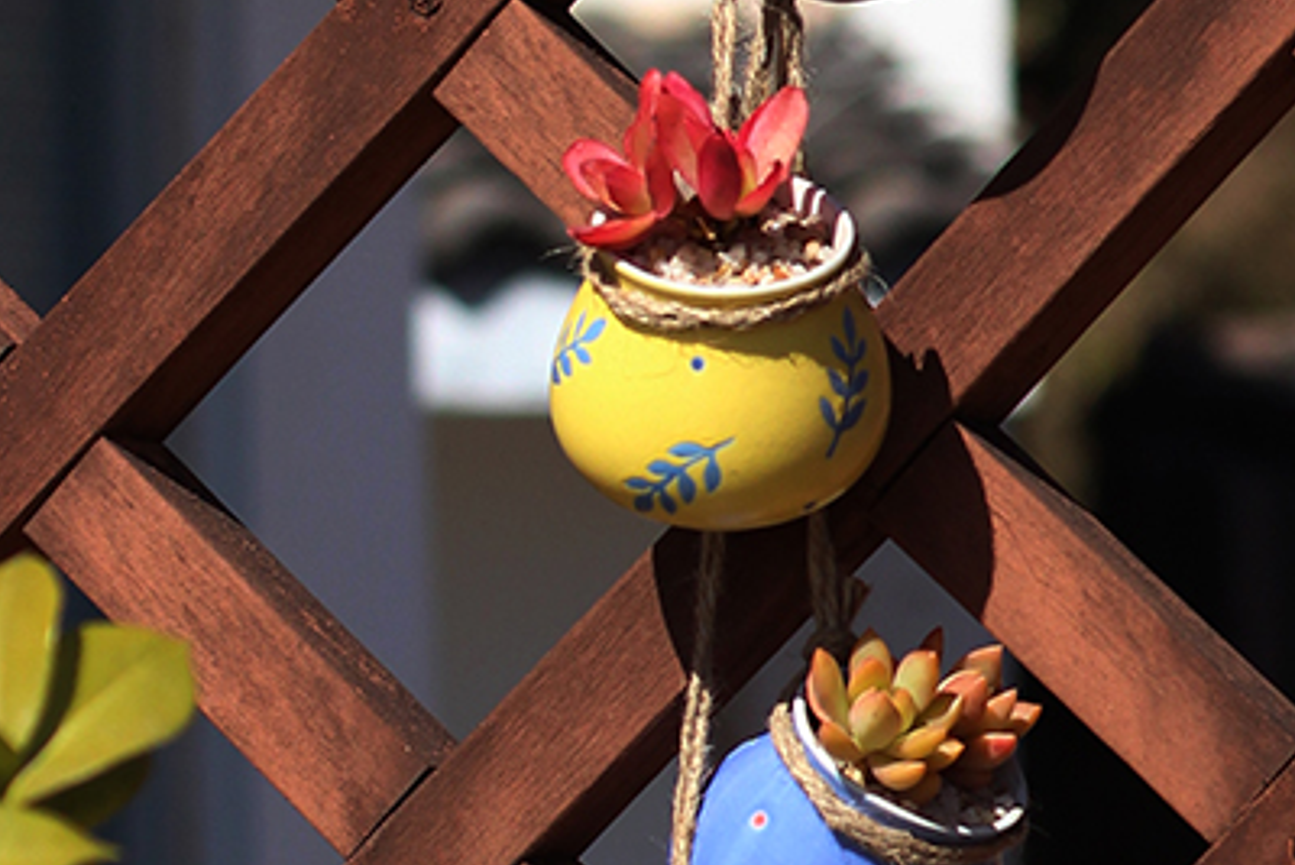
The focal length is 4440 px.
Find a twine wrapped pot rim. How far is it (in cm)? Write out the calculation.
Position in the image: (733, 296)
Edge pixels: (607, 309), (862, 247)
Span in the image = √((862 - 607)² + (309 - 247)²) = 262 px
Actual span ≈ 5.4 cm
Depth = focal length · actual span / span in the image = 4440 · 5.4 / 262 = 91.5 cm
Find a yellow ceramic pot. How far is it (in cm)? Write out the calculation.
Position in the image: (726, 396)
Edge pixels: (555, 429), (882, 364)
Span in the image = √((882 - 555)² + (429 - 364)²) = 333 px
Actual span ≈ 6.9 cm
Depth = focal length · actual span / span in the image = 4440 · 6.9 / 333 = 92.0 cm
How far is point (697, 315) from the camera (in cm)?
90.9
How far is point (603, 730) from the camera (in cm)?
97.4
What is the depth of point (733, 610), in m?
0.963
